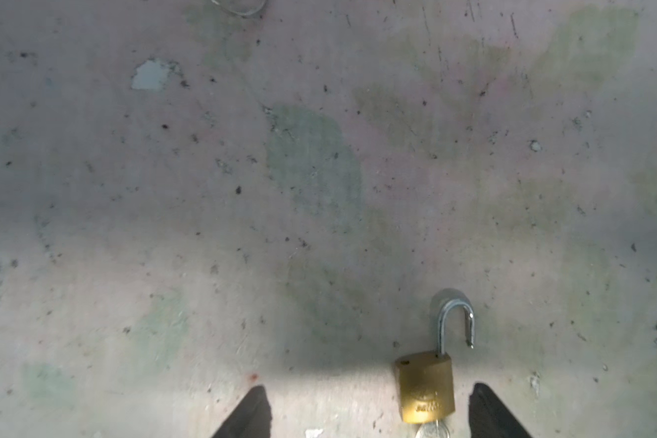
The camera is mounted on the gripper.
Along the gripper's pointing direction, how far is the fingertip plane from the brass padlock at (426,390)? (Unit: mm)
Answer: Estimated 20 millimetres.
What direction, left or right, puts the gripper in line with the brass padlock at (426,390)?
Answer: Right, judging by the image.
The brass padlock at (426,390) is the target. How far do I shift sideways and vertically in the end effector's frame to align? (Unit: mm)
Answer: It's 23 millimetres to the right and 23 millimetres down in the gripper's frame.
